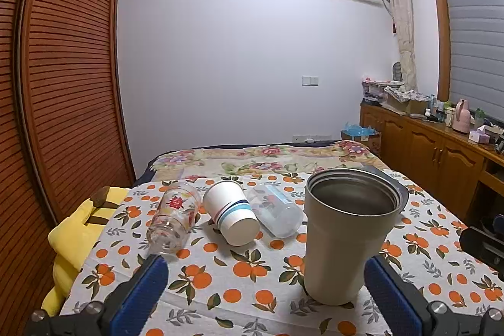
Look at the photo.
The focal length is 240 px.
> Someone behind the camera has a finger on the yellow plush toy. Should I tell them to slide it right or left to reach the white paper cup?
right
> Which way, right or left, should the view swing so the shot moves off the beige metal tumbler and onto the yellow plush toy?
left
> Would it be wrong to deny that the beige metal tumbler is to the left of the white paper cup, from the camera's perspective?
no
